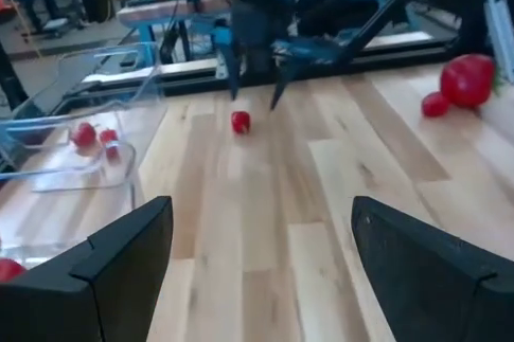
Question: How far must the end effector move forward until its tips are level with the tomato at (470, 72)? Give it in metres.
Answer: About 0.339 metres, forward only.

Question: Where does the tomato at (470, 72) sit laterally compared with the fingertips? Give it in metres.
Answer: Maybe 0.281 metres to the right.

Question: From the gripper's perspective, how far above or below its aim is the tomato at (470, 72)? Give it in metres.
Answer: Shift 0.007 metres up to line up.

